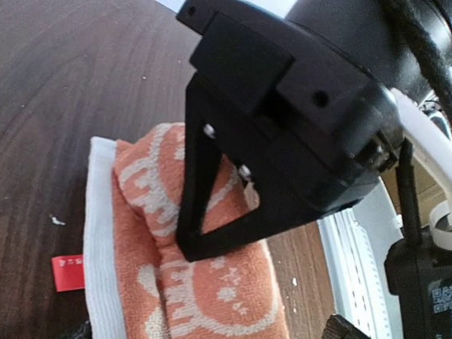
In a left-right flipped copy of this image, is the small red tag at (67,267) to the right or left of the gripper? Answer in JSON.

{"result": "right"}

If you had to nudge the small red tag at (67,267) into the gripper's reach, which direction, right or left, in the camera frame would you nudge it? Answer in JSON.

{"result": "right"}

